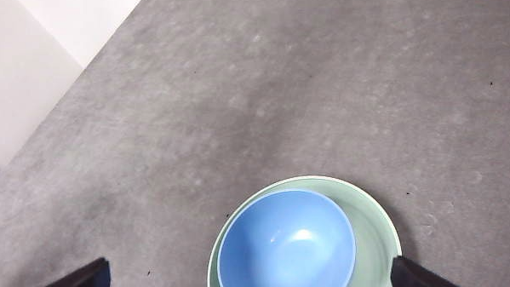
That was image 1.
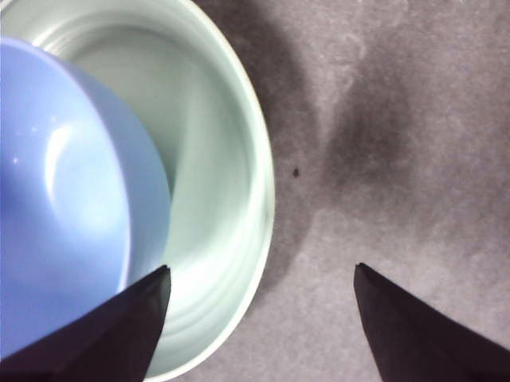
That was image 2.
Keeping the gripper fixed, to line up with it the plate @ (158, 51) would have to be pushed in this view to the right.
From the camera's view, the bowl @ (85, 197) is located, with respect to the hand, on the left.
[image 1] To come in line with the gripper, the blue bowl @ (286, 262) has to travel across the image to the left.
